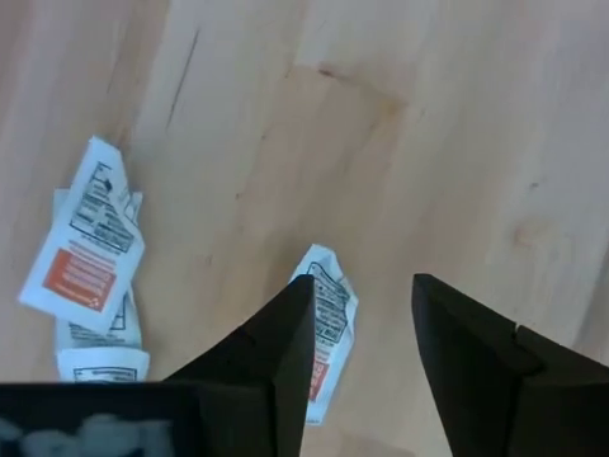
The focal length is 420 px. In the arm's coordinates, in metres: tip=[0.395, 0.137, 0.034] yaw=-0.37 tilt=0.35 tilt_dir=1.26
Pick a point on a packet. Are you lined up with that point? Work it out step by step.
Packet: at (326, 333)
Spot straight below the gripper: (366, 278)
Error right in the picture ≈ -0.014 m
Error up in the picture ≈ -0.019 m
Picture right, in the arm's axes = (cos(yaw), sin(yaw)) = (cos(-0.37), sin(-0.37)) = (0.932, -0.362)
Picture up, in the arm's axes = (-sin(yaw), cos(yaw)) = (0.362, 0.932)
Move = error right × picture right + error up × picture up = -0.014 × (0.932, -0.362) + (-0.019) × (0.362, 0.932) = (-0.020, -0.013) m
Target = tip + move = (0.395, 0.137) + (-0.020, -0.013) = (0.375, 0.124) m
Length of the move = √((-0.020)² + (-0.013)²) = 0.024 m
Lined up (within 0.02 m)? 0.024 ≥ 0.02, so no
